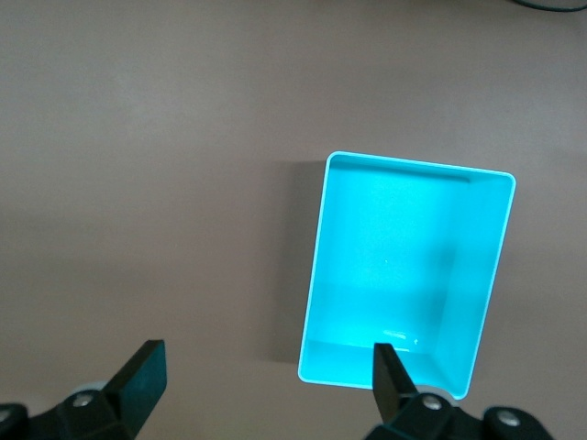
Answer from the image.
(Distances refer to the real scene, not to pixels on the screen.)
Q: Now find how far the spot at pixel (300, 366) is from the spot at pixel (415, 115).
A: approximately 40.2 cm
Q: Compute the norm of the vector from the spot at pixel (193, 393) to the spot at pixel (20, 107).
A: approximately 53.9 cm
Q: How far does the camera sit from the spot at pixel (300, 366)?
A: approximately 48.1 cm
